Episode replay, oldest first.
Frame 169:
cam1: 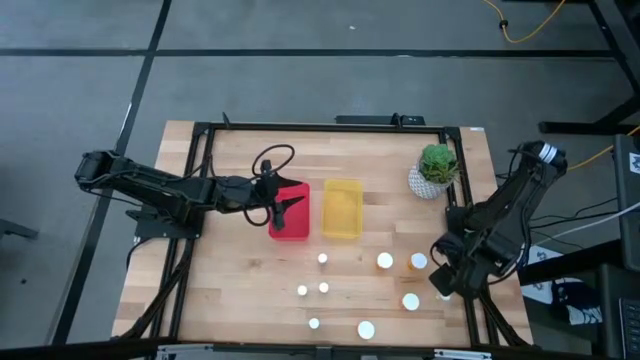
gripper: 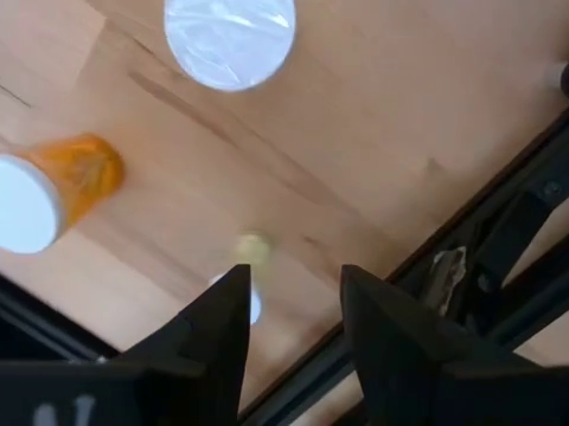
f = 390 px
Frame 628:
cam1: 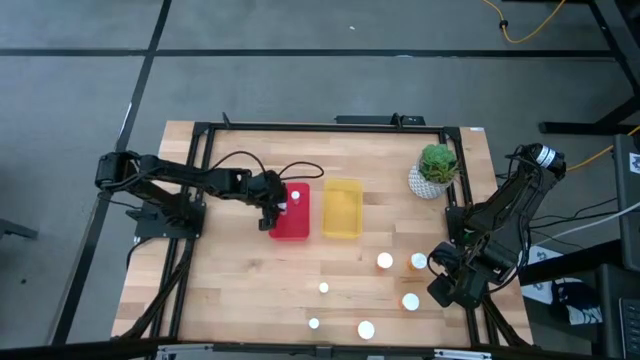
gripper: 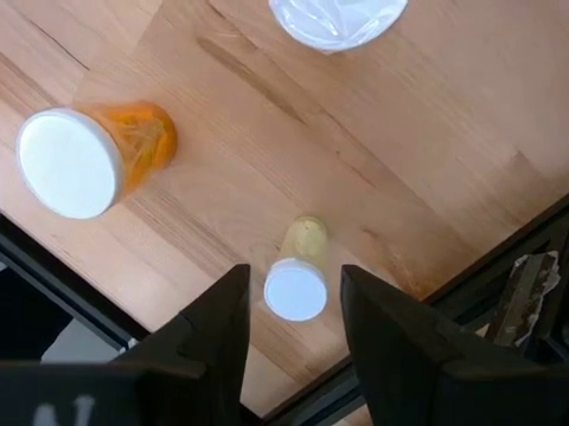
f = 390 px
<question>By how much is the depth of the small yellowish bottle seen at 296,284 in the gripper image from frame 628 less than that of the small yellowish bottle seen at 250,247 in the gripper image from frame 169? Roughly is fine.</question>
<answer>7cm.</answer>
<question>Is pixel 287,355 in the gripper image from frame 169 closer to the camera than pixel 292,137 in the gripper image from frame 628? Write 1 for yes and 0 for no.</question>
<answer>0</answer>
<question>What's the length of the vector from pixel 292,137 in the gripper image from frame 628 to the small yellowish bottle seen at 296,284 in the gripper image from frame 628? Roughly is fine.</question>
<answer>8cm.</answer>
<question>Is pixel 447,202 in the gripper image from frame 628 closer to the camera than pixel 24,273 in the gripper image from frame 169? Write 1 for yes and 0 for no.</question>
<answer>1</answer>
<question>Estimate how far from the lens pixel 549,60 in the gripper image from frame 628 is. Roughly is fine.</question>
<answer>17cm.</answer>
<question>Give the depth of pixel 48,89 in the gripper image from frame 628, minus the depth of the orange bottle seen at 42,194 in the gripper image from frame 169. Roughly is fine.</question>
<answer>5cm.</answer>
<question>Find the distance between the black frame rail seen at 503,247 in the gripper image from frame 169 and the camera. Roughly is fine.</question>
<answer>18cm.</answer>
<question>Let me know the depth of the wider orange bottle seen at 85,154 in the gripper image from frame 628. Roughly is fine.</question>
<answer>14cm.</answer>
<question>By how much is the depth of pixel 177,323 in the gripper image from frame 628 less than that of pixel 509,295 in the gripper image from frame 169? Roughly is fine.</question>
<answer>15cm.</answer>
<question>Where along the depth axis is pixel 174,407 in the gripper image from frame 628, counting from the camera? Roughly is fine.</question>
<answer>4cm.</answer>
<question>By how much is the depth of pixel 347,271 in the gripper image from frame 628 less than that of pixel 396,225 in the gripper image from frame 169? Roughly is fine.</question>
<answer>12cm.</answer>
